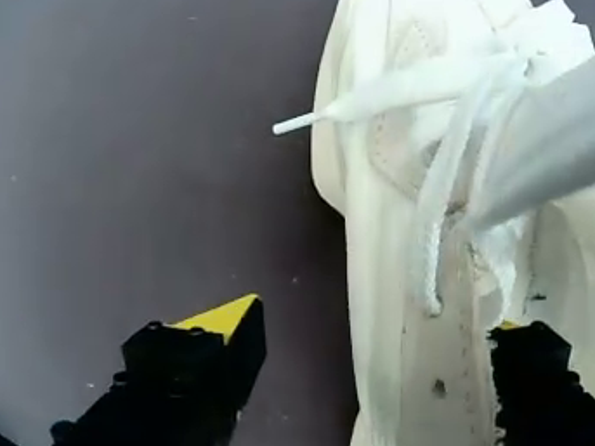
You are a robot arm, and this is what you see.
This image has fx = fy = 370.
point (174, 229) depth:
6.5 in.
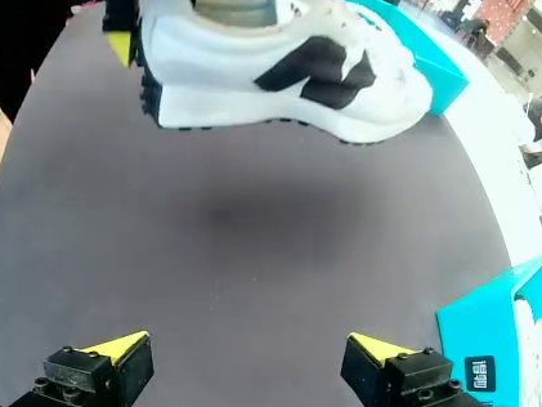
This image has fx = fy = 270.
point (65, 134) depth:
12.7 in.
